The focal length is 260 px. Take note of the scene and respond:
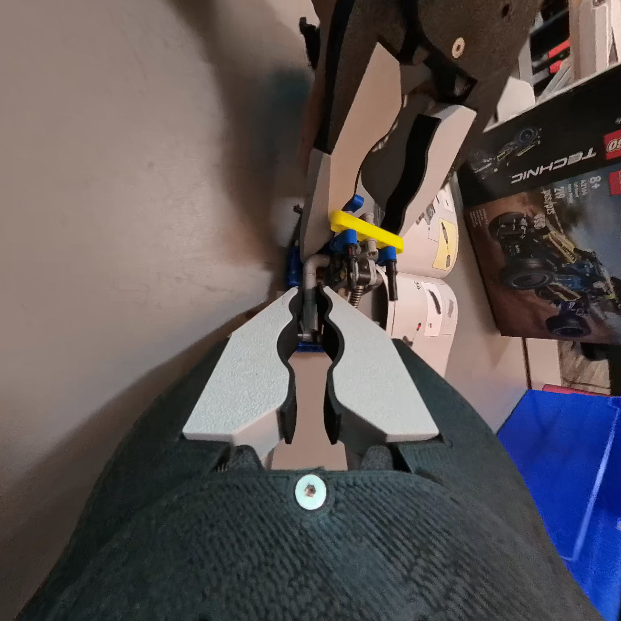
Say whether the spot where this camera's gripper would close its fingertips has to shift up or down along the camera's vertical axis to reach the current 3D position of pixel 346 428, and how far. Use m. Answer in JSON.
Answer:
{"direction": "down", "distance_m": 0.046}

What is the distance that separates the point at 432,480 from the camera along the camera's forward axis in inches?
2.17

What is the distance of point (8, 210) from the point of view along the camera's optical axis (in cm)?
10.7

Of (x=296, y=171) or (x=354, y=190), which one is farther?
(x=296, y=171)

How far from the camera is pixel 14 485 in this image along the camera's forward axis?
0.108 meters

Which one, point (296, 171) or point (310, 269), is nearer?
point (310, 269)

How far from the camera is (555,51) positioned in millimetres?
1089

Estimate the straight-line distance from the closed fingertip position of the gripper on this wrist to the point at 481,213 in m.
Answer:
0.265

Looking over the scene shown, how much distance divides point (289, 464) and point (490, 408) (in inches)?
12.52

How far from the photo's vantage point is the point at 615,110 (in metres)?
0.201

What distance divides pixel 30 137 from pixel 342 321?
0.502 ft

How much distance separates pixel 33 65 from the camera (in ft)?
0.364

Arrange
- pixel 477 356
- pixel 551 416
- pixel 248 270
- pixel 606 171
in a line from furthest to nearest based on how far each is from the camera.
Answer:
pixel 551 416 > pixel 477 356 > pixel 606 171 > pixel 248 270

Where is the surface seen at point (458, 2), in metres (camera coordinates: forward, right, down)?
(0.097, 0.055, -0.115)

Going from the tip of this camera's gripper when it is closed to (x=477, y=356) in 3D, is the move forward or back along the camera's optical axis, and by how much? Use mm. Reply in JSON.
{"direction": "forward", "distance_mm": 185}

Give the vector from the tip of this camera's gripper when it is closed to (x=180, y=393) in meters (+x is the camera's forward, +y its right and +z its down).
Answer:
(-0.079, -0.036, 0.038)

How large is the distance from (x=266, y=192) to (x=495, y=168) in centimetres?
25.4

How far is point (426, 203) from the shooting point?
161 mm

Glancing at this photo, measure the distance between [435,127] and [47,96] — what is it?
178mm

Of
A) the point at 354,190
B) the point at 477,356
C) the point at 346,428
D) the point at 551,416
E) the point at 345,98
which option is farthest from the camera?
the point at 551,416

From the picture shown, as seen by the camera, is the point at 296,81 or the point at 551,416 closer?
the point at 296,81

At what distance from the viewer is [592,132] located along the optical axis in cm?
21.5

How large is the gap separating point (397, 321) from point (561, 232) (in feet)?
0.653

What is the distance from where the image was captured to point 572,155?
0.228m

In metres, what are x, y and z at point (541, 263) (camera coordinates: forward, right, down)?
(0.286, 0.254, -0.052)

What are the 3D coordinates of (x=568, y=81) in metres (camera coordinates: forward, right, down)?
(0.328, 0.325, -0.287)

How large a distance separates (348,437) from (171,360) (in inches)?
4.34
